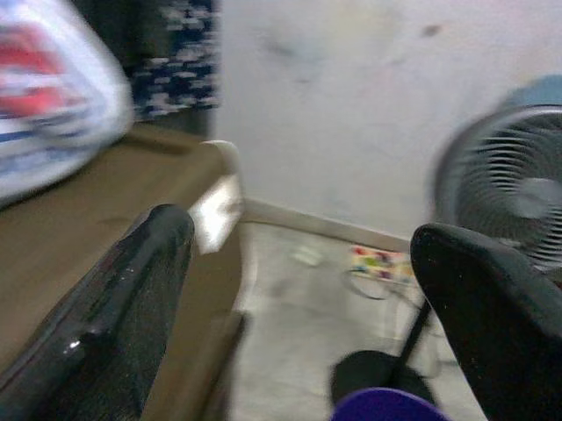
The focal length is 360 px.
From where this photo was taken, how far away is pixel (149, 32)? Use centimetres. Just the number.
74.2
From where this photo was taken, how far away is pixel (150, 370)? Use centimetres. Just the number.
7.5
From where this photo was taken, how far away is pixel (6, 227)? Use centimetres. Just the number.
25.7
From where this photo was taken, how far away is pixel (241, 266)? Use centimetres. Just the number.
44.7
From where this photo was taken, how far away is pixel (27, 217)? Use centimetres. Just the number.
27.1
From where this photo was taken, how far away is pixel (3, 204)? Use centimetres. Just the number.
27.1
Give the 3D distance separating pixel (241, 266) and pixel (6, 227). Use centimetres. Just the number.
24.7
